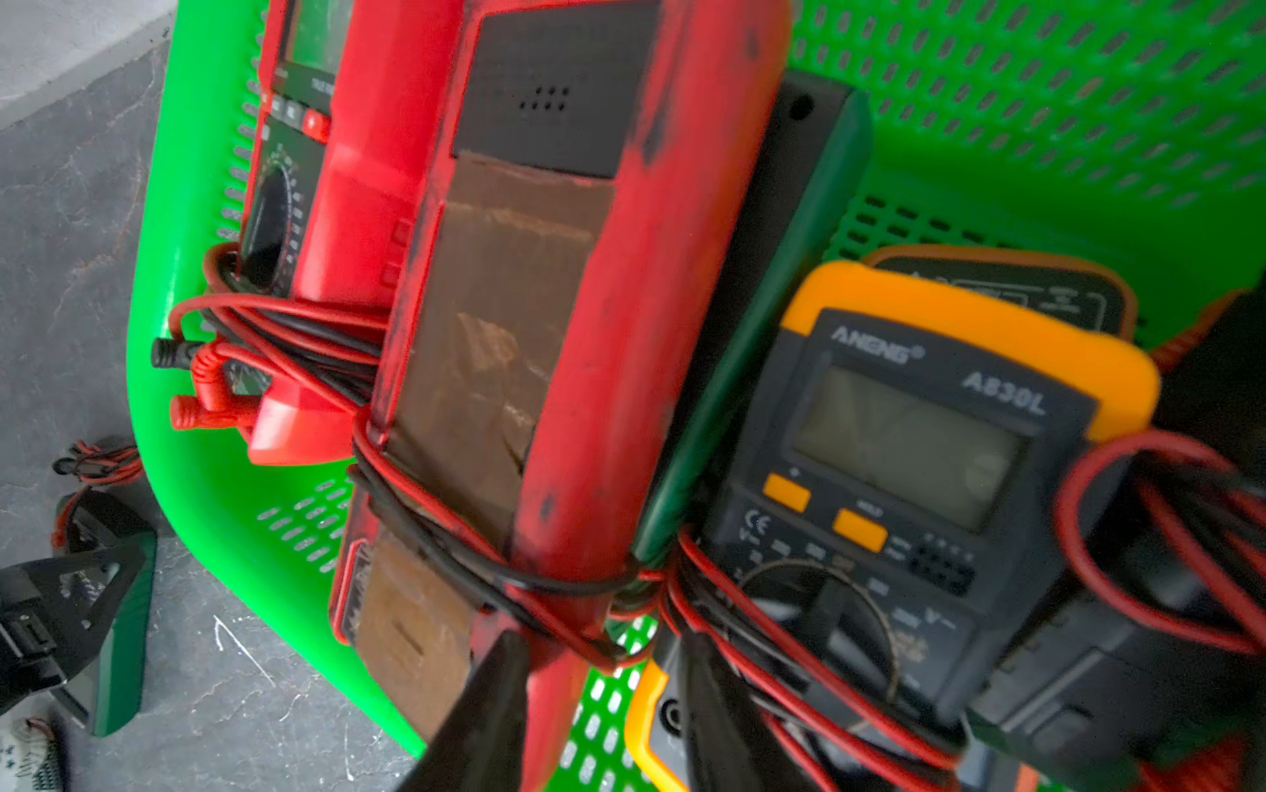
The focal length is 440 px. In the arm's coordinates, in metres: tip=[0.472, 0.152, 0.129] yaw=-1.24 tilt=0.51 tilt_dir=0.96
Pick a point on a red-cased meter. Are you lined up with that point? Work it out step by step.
Red-cased meter: pixel (581, 308)
Where the gripper would land: (615, 645)
Offset right in the picture ≈ -0.005 m
Offset up in the picture ≈ 0.067 m
Picture right, in the arm's axes = (cos(yaw), sin(yaw)) = (cos(-1.24), sin(-1.24)) = (0.325, -0.946)
Picture up, in the arm's axes = (-sin(yaw), cos(yaw)) = (0.946, 0.325)
Move = offset right × picture right + offset up × picture up = -0.005 × (0.325, -0.946) + 0.067 × (0.946, 0.325) = (0.062, 0.027) m
Goal = tip + move = (0.472, 0.152) + (0.062, 0.027) = (0.534, 0.179) m
Distance to move = √(0.062² + 0.027²) = 0.068 m
Lined up (within 0.02 m)? 0.068 ≥ 0.02, so no
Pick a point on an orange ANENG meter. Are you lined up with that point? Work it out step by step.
Orange ANENG meter: pixel (961, 410)
Where the gripper would land: (615, 645)
Offset right in the picture ≈ 0.068 m
Offset up in the picture ≈ 0.048 m
Picture right, in the arm's axes = (cos(yaw), sin(yaw)) = (cos(-1.24), sin(-1.24)) = (0.325, -0.946)
Picture up, in the arm's axes = (-sin(yaw), cos(yaw)) = (0.946, 0.325)
Move = offset right × picture right + offset up × picture up = 0.068 × (0.325, -0.946) + 0.048 × (0.946, 0.325) = (0.068, -0.049) m
Goal = tip + move = (0.472, 0.152) + (0.068, -0.049) = (0.540, 0.103) m
Distance to move = √(0.068² + (-0.049)²) = 0.084 m
Lined up (within 0.02 m)? 0.084 ≥ 0.02, so no
